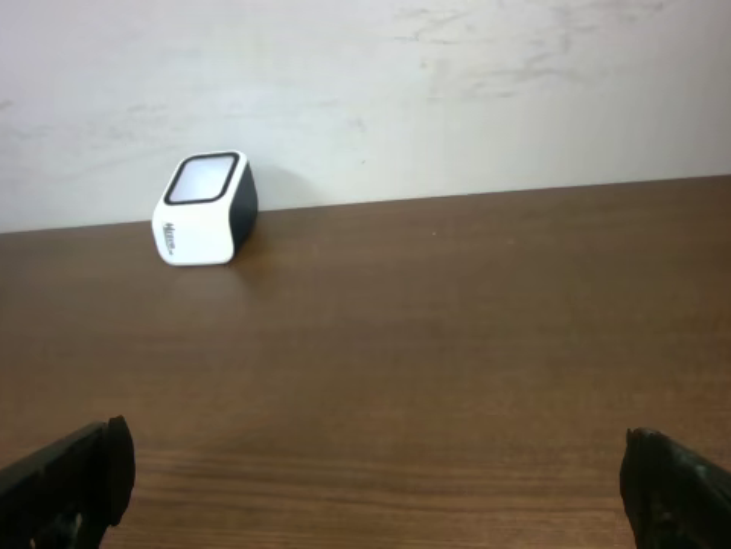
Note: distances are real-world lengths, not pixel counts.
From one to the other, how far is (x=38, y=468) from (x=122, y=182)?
66.6 cm

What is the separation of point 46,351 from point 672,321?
520mm

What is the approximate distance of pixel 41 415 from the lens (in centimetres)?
36.7

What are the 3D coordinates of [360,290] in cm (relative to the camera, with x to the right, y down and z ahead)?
(-0.5, 1.5, 45.4)

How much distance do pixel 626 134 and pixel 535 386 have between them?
1.229 ft

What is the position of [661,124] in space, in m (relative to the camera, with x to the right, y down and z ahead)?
(0.330, -0.167, 0.545)

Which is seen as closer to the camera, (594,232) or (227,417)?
(227,417)

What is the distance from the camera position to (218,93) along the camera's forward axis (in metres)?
0.584

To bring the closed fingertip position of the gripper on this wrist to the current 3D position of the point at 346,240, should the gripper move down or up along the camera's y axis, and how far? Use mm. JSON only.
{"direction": "up", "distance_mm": 72}

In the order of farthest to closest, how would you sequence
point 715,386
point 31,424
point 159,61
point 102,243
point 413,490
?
point 102,243 → point 159,61 → point 31,424 → point 715,386 → point 413,490

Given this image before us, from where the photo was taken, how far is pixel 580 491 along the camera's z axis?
0.258 m

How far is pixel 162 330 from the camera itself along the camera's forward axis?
445 mm

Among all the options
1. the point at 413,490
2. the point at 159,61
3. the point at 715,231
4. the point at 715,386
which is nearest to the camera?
the point at 413,490

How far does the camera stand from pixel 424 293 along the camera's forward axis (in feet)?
1.435

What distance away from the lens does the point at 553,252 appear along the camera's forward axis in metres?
0.467

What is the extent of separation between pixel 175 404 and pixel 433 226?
1.050 ft

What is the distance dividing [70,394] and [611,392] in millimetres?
393

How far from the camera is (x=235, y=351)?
1.320 ft

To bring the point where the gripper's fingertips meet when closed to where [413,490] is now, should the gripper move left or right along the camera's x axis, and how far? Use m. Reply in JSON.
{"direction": "right", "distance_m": 0.027}

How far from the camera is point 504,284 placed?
432 mm

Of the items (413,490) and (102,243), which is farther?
(102,243)

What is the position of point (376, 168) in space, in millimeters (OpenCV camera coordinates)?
(14, -131, 610)

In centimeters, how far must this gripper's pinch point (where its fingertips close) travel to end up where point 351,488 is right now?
20.2

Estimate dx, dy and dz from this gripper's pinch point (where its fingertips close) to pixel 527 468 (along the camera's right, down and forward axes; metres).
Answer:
(0.090, 0.073, 0.178)

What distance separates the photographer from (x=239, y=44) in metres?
0.553

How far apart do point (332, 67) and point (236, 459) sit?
1.410 ft

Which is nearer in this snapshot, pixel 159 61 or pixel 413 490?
pixel 413 490
